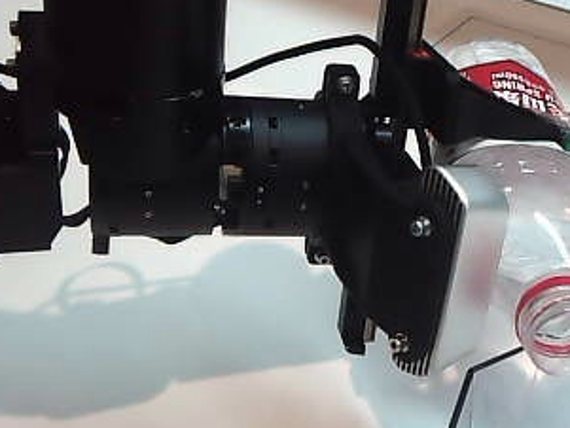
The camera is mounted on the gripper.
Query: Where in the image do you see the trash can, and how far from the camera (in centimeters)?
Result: I can't find the trash can in this picture.
Query: What distance separates the bottle from the camera? (in centimeters) Round it.
Result: Around 30 centimetres
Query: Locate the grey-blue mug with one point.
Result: I can't tell, because I don't see any grey-blue mug.
